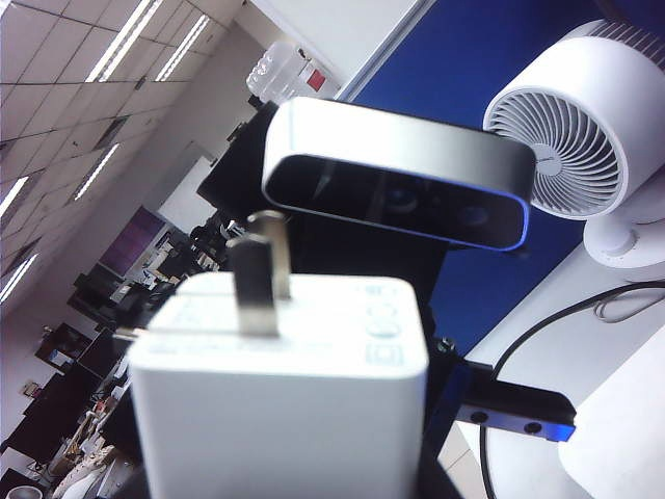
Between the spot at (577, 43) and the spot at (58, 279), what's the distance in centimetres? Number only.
742.0
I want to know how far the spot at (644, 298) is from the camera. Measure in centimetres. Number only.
55.8
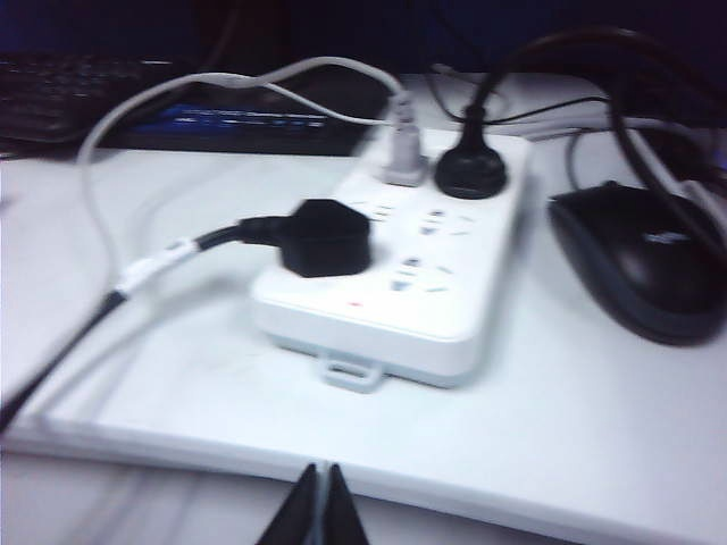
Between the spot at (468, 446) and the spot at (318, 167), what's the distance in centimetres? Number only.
25.2
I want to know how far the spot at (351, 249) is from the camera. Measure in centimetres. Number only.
19.5
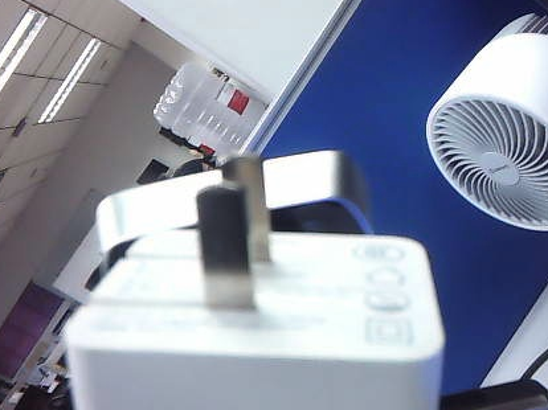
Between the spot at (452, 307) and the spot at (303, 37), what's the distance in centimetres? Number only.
111.3
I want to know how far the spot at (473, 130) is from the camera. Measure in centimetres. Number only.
59.1
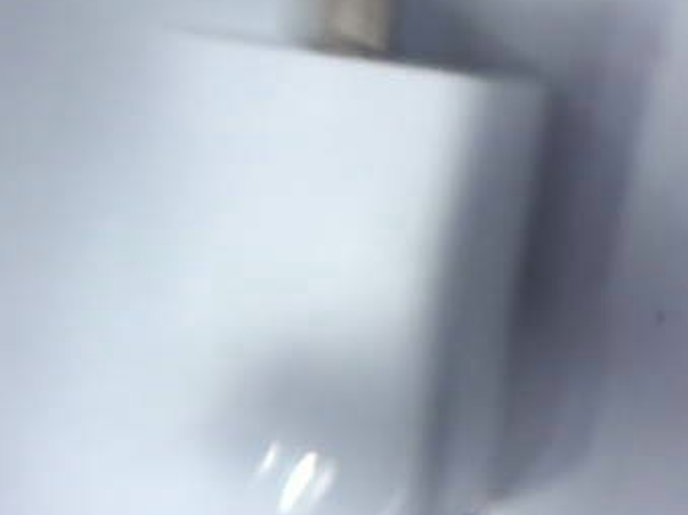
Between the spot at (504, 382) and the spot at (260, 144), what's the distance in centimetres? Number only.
5.9
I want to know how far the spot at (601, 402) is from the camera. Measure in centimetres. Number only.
14.8
